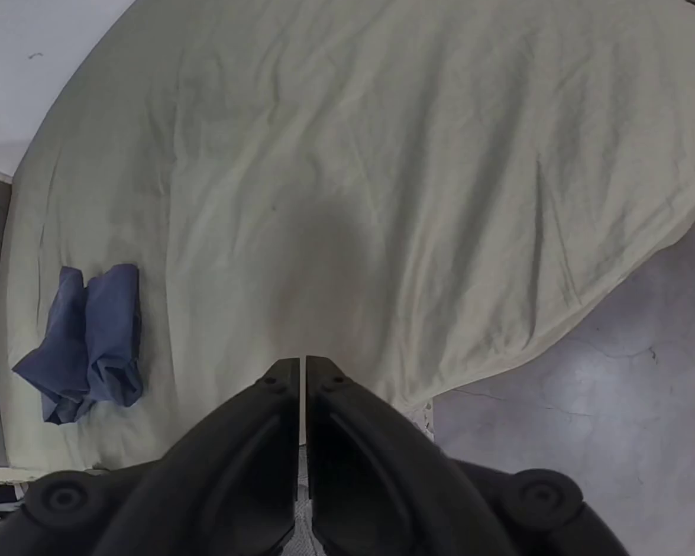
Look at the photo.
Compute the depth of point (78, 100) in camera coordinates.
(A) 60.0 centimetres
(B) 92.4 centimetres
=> A
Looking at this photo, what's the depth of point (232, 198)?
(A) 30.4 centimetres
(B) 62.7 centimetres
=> A
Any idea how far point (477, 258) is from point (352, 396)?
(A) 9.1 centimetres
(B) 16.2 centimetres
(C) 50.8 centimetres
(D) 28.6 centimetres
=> B
